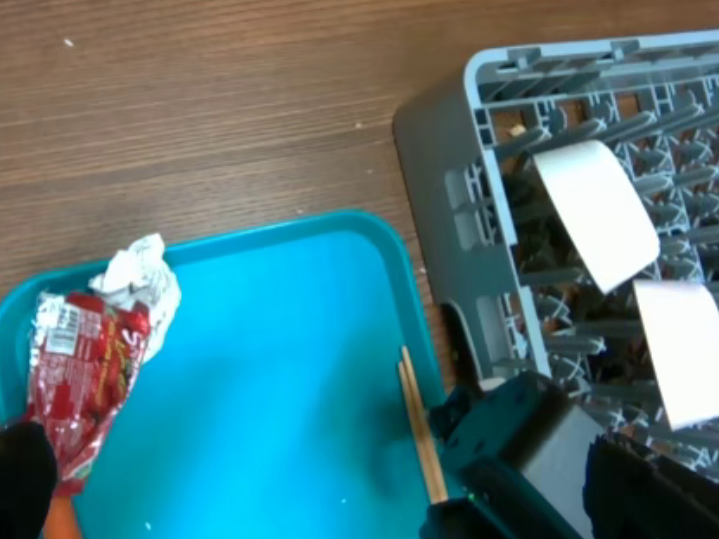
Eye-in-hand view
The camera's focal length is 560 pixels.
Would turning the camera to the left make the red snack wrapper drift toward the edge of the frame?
No
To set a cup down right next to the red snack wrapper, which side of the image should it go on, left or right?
Left
